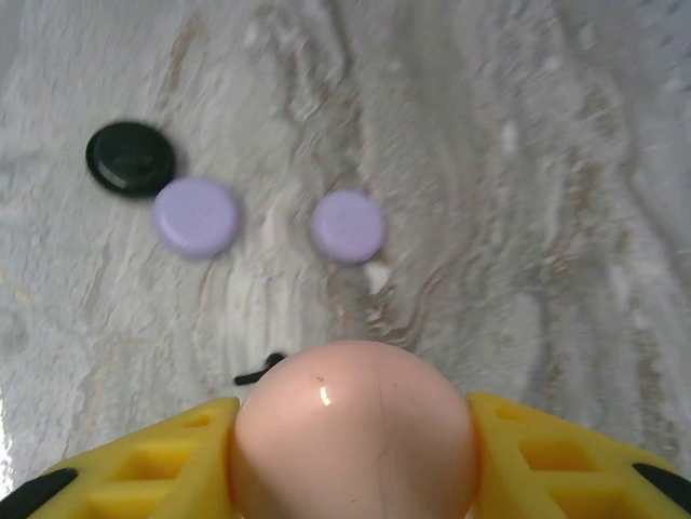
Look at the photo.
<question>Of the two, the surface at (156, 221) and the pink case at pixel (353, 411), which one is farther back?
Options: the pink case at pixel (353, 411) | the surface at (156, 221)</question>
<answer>the surface at (156, 221)</answer>
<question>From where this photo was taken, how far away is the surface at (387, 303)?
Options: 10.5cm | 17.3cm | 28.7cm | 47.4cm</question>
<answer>28.7cm</answer>
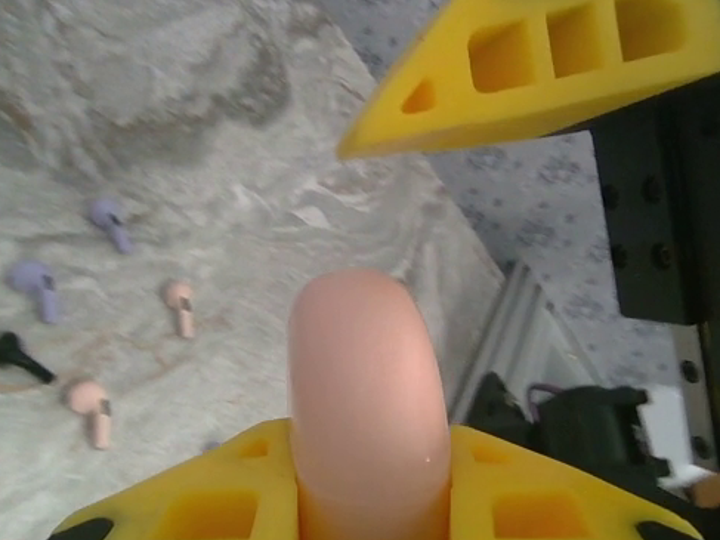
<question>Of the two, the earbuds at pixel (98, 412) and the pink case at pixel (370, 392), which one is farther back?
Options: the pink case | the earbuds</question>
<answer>the earbuds</answer>
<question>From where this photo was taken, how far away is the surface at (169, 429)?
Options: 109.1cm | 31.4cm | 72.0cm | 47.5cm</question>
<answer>31.4cm</answer>
